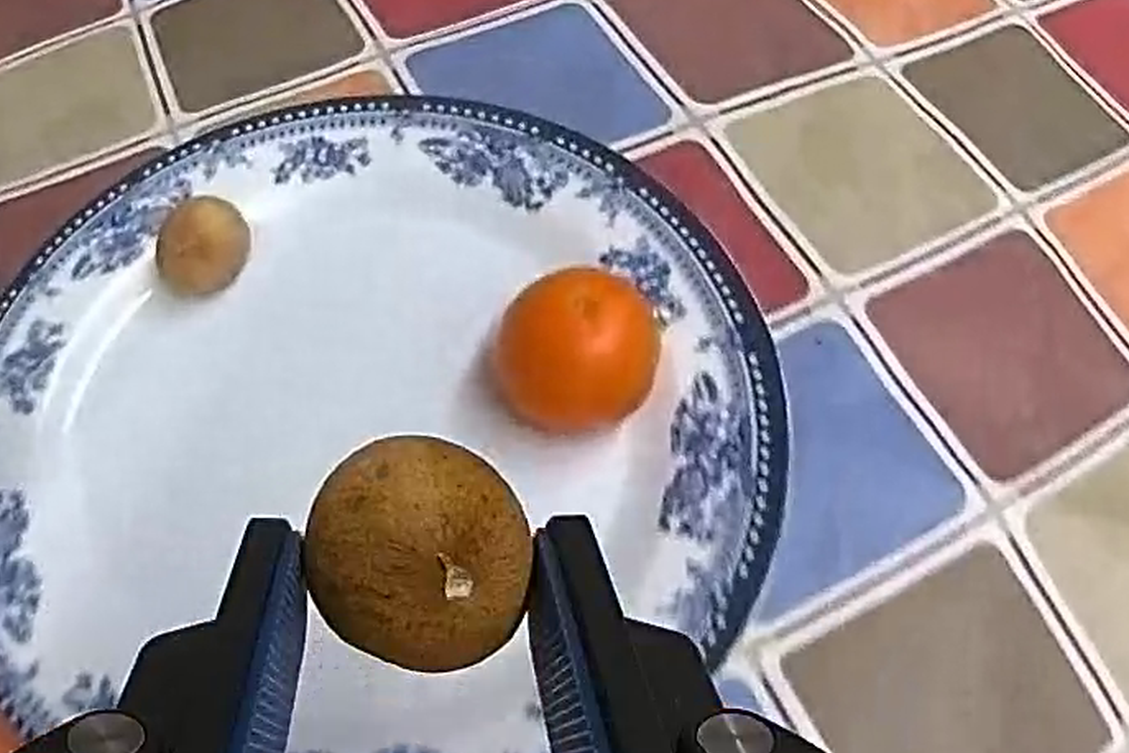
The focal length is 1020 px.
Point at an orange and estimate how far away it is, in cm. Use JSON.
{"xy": [579, 334], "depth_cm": 23.3}
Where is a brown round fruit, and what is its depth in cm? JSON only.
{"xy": [414, 549], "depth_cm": 10.8}
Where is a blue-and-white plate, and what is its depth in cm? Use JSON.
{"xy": [122, 423], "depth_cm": 26.6}
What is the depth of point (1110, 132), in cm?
29.5
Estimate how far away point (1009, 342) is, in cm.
25.3
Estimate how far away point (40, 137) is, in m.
0.346
